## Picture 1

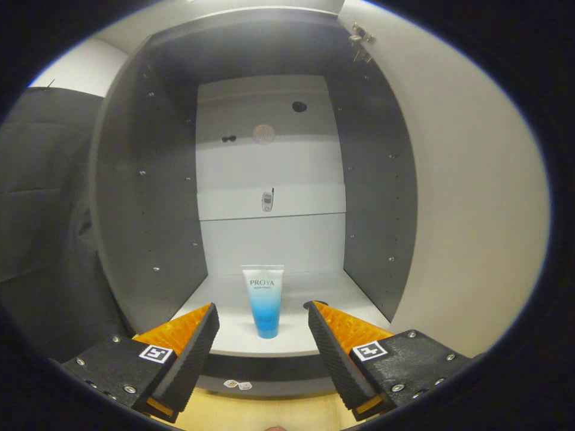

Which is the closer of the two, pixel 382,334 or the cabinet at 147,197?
Pixel 382,334 is in front.
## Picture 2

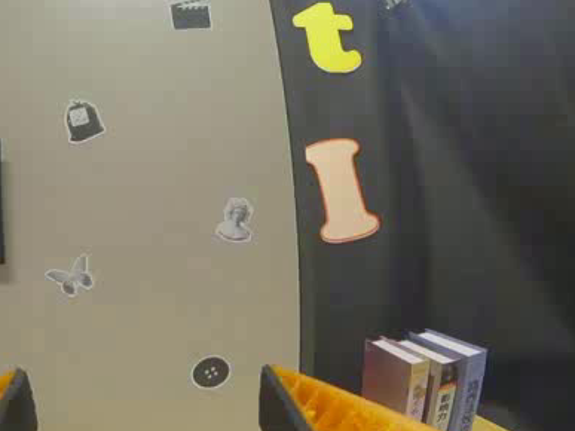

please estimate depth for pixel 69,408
Roughly 44.0 centimetres.
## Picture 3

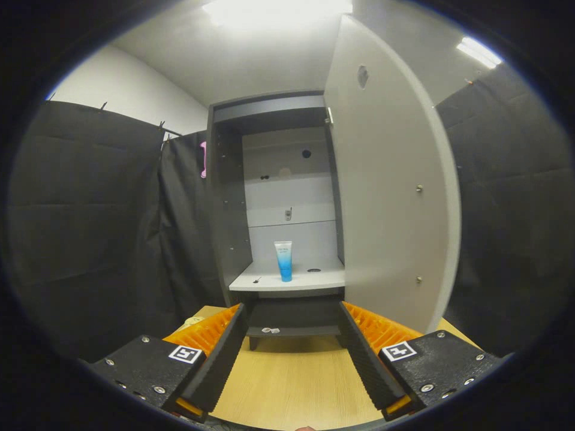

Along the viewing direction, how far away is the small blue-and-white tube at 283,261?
Depth: 52.4 centimetres.
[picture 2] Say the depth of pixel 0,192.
It's about 41.6 centimetres away.
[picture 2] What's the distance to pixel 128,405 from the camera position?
It's roughly 45.8 centimetres from the lens.
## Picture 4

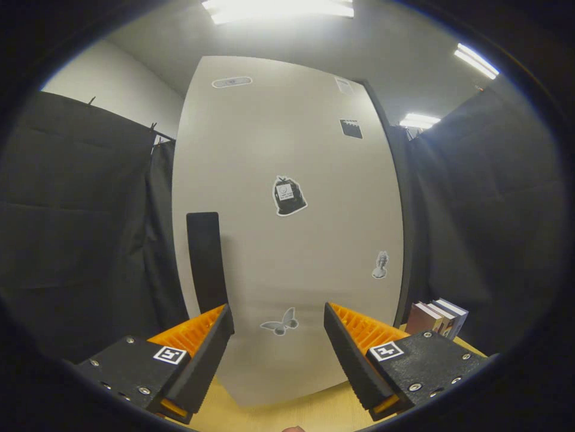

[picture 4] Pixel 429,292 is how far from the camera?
Around 80.8 centimetres.
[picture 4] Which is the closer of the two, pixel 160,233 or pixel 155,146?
Pixel 160,233.
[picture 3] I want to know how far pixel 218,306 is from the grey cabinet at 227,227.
That's roughly 72.3 centimetres.
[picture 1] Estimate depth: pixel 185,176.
36.3 centimetres, roughly.
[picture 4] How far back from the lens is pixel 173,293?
Depth: 80.6 centimetres.
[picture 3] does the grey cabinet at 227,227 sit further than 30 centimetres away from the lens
yes
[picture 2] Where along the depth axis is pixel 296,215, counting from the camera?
Its depth is about 50.9 centimetres.
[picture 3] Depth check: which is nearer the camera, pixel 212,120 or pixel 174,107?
The nearer one is pixel 212,120.
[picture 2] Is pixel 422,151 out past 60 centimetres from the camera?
yes
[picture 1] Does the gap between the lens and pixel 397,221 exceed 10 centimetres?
yes
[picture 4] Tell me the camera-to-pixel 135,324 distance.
Estimated at 60.4 centimetres.
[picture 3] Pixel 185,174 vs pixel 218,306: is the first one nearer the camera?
no
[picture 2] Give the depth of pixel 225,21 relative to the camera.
The depth is 49.1 centimetres.
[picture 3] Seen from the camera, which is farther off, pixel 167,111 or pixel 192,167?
Pixel 167,111 is the more distant one.
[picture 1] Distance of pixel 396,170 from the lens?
Close to 21.6 centimetres.
